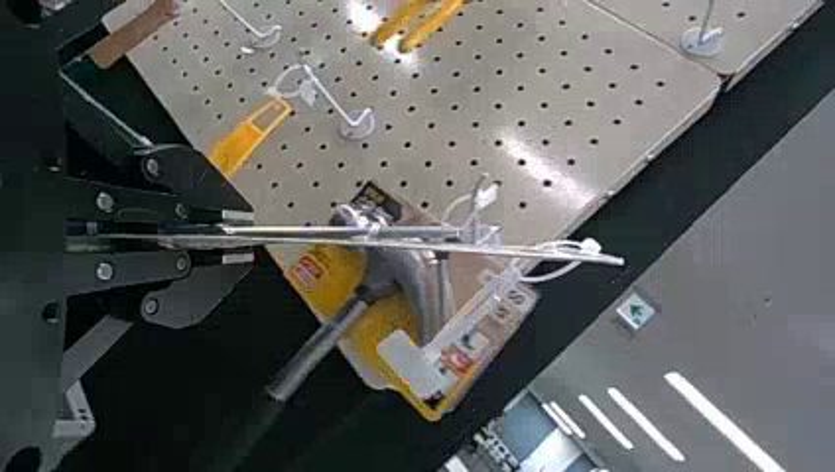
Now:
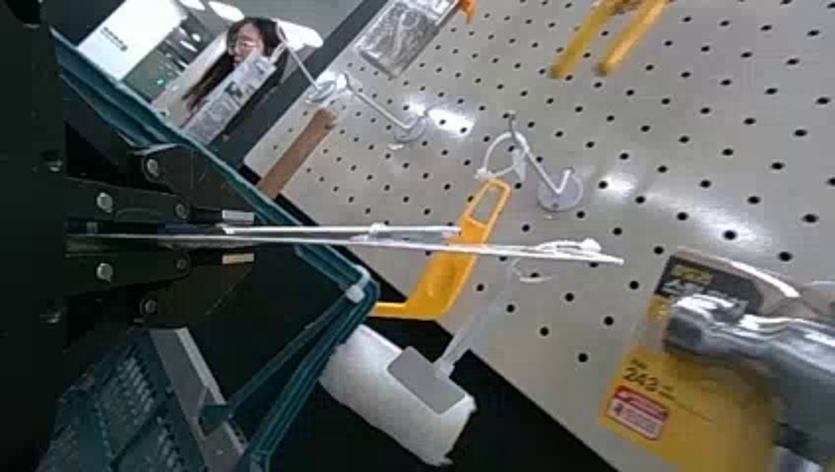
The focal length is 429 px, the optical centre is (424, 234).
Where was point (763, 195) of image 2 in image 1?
[480, 161]
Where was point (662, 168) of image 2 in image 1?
[431, 124]
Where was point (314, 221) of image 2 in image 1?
[158, 99]
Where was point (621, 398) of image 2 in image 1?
[303, 263]
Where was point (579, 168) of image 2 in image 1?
[377, 109]
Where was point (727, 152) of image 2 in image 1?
[475, 124]
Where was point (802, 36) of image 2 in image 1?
[557, 53]
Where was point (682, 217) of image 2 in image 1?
[428, 164]
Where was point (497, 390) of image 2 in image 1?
[265, 263]
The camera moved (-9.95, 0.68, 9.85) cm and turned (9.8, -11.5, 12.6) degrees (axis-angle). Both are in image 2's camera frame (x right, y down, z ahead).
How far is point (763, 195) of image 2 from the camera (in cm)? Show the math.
In image 1: (480, 161)
Lens distortion: small
Corrected for the turn = (480, 161) rotated by (-9.8, 11.5, -12.6) degrees = (559, 213)
Shift in x = 559 - 763 = -204 px
Pixels from centre = 559 - 424 = 135 px
Depth = (focal length * move right - pixels from centre * move ahead) / shift = (429 * (-9.95) - 135 * 9.85) / (-204) = (-4268.55 - 1329.75) / (-204) = -5598.3 / (-204) = 27.4 cm
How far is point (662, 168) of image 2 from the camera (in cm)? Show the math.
In image 1: (431, 124)
Lens distortion: small
Corrected for the turn = (431, 124) rotated by (-9.8, 11.5, -12.6) degrees = (500, 190)
Shift in x = 500 - 662 = -162 px
Pixels from centre = 500 - 424 = 76 px
Depth = (focal length * move right - pixels from centre * move ahead) / shift = (429 * (-9.95) - 76 * 9.85) / (-162) = (-4268.55 - 748.6) / (-162) = -5017.15 / (-162) = 31.0 cm
